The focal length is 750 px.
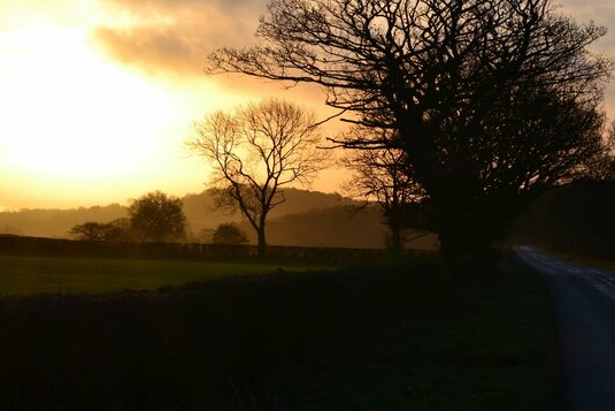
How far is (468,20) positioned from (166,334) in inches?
716

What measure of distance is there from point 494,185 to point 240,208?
45.5 meters

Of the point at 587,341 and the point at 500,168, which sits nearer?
the point at 587,341

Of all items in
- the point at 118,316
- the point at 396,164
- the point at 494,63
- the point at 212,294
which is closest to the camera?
the point at 118,316

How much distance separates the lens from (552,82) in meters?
23.1

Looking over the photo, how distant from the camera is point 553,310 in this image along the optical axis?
1049 inches

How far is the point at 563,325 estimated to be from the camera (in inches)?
865

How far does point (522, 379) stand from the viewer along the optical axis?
1199 cm

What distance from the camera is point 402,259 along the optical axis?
24694 millimetres

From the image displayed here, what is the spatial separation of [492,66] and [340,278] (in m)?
12.9

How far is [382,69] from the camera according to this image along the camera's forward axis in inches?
959

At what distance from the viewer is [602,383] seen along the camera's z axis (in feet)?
41.0

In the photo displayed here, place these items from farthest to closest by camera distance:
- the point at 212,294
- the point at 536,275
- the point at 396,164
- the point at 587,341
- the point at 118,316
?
the point at 536,275 → the point at 396,164 → the point at 587,341 → the point at 212,294 → the point at 118,316

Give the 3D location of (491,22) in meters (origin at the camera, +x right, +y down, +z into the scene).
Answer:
(5.68, -5.65, 23.22)

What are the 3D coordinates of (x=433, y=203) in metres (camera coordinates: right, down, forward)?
(4.86, -0.09, 28.95)

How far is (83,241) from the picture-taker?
208 ft

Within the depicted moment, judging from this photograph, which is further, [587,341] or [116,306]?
[587,341]

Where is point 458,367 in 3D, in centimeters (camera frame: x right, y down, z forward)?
(267, 287, 1336)

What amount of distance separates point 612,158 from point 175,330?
63307 millimetres

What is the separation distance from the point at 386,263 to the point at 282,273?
300 inches

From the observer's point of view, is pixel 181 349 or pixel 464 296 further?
pixel 464 296

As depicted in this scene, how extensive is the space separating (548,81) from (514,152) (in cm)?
1071

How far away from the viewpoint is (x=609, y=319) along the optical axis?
24032mm
